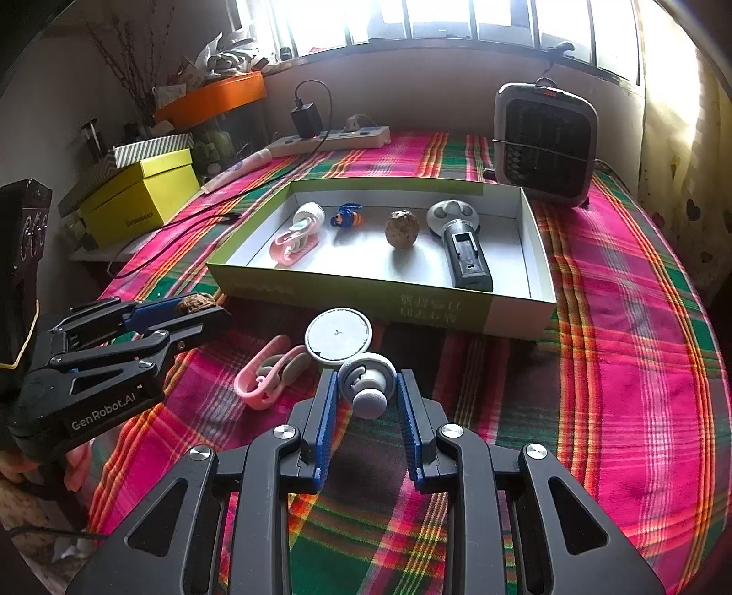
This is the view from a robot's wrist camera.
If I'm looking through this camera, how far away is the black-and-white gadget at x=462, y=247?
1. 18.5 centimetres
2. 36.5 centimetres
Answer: 1
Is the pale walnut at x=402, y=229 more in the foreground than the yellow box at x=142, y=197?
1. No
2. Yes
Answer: 2
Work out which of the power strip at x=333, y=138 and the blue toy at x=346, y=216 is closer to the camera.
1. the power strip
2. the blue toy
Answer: 2
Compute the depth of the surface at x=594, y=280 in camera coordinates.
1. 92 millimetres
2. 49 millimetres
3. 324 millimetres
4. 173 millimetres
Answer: 4
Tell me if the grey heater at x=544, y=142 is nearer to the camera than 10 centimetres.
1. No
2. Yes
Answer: 1
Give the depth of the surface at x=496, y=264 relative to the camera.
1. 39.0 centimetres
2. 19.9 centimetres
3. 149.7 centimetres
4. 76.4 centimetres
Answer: 2
